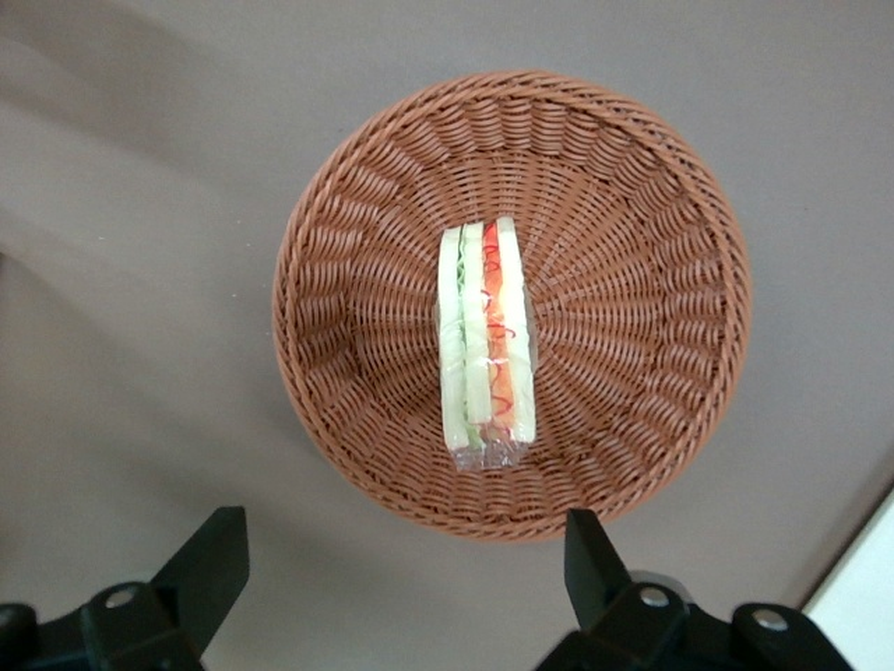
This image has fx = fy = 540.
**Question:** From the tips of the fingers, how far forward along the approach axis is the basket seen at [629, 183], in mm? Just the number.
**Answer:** 203

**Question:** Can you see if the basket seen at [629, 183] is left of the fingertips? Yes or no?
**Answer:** No.

